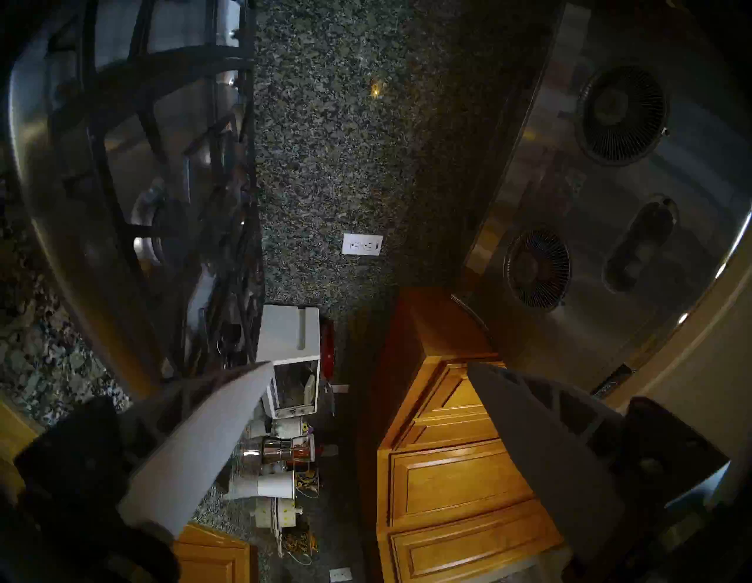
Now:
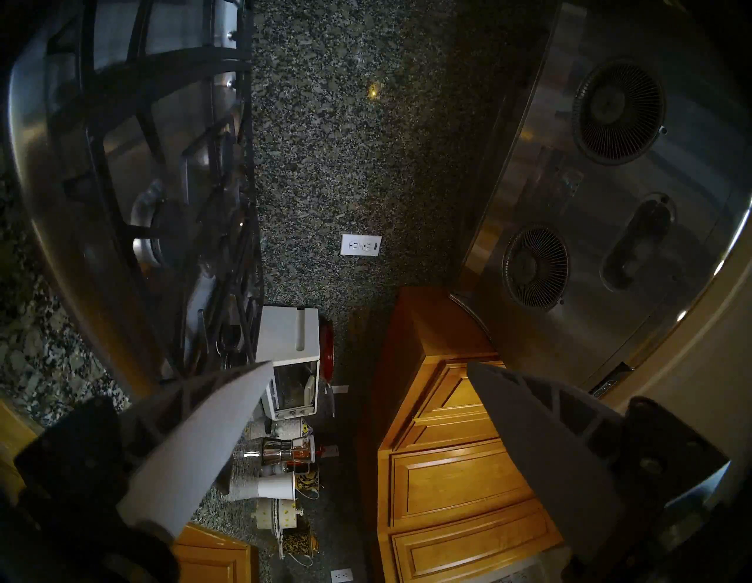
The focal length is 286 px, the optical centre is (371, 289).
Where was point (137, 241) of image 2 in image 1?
[137, 240]
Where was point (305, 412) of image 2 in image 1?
[305, 411]
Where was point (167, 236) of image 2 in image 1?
[168, 235]
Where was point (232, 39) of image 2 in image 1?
[234, 37]
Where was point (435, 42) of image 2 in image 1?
[438, 41]
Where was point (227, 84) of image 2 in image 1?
[229, 82]
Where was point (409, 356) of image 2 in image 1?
[409, 356]
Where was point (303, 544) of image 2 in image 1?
[302, 543]
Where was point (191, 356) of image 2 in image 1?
[191, 355]
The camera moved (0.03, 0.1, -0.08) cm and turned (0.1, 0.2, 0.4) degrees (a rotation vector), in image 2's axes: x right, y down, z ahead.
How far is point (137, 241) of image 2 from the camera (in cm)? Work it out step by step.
Same point in image 1: (137, 240)
Lens distortion: too large to triangulate
Estimated depth ≈ 18.1 cm
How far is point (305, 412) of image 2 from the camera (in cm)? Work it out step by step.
Same point in image 1: (305, 411)
Lens distortion: small
With the camera's turn undone = (305, 411) rotated by (-0.1, -0.2, -0.4) degrees = (305, 412)
Shift in x = 305 − 305 = 0 px, too small to triangulate
Estimated depth ≈ 98.9 cm
